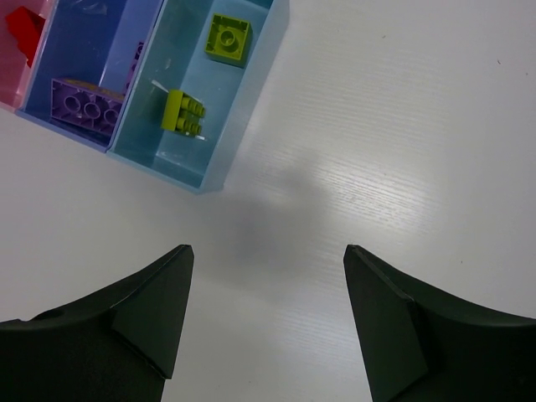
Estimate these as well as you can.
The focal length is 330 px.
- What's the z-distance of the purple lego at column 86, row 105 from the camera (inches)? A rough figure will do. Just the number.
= 10
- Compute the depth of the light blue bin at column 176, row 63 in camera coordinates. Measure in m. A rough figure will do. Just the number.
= 0.27
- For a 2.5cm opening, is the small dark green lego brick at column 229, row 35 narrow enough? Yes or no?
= No.
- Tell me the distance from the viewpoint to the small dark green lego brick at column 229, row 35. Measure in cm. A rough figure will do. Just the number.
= 28
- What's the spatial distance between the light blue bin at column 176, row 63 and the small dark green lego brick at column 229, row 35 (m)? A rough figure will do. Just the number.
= 0.05
